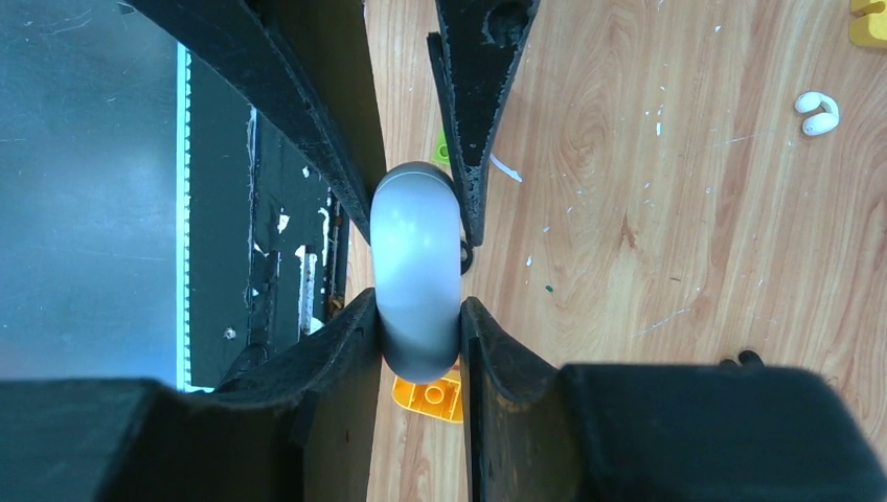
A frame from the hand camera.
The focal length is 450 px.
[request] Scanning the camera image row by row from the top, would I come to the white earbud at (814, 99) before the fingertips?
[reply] yes
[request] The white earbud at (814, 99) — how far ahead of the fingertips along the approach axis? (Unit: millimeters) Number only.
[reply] 168
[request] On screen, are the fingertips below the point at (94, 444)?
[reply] no
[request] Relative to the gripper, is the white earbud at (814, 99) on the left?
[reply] no
